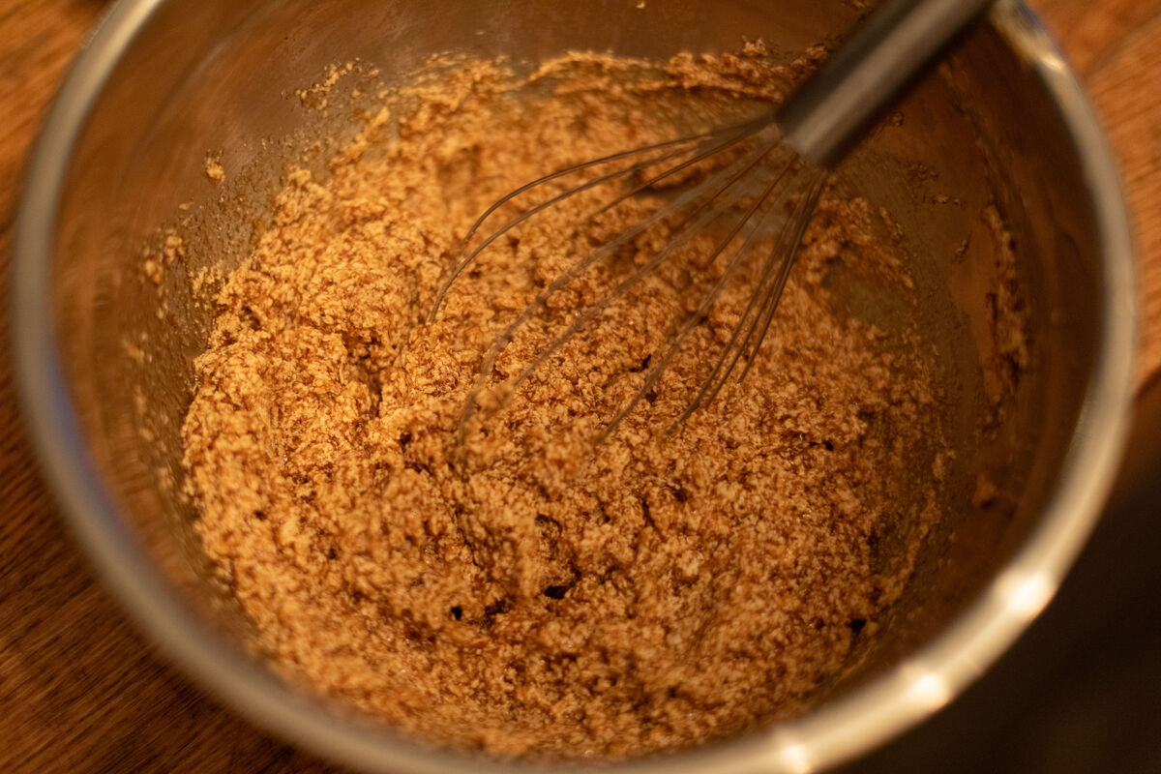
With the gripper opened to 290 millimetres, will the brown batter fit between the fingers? Yes.
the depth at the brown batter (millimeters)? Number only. 261
